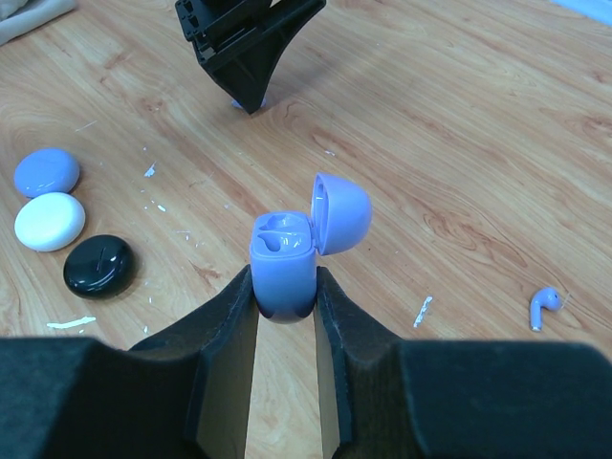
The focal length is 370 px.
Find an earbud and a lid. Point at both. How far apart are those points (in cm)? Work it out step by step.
Earbud: at (547, 298), depth ≈ 25.5 cm
Lid: at (340, 207), depth ≈ 11.0 cm
Difference in the image plane ≈ 16.8 cm
Depth difference = 25.5 − 11.0 = 14.5 cm
Distance = √(difference in the image plane² + depth difference²) = √(16.8² + 14.5²) = 22.2 cm
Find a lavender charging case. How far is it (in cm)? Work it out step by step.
Location: (288, 239)
Opposite edges: (257, 302), (344, 179)
Size in the image = √((344 − 257)² + (302 − 179)²) = 151 px
Actual size ≈ 4.7 cm
Depth = focal length × actual size / size in the image = 370 × 4.7 / 151 = 11.5 cm
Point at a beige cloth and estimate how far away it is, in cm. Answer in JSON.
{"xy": [22, 19], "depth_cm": 42.5}
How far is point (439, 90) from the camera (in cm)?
36.9
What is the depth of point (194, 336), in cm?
8.0
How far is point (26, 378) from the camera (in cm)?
3.2
